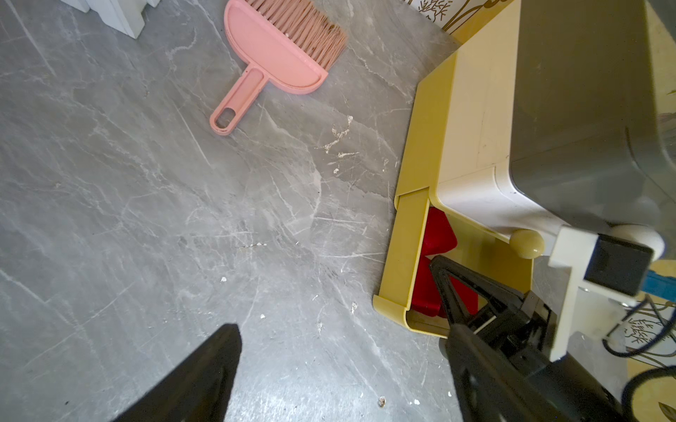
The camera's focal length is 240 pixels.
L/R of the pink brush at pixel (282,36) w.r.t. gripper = left
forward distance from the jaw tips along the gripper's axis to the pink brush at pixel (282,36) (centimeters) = 25.5
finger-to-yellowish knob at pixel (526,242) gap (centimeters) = 23.2
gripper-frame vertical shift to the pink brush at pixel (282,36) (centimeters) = 12.7 up
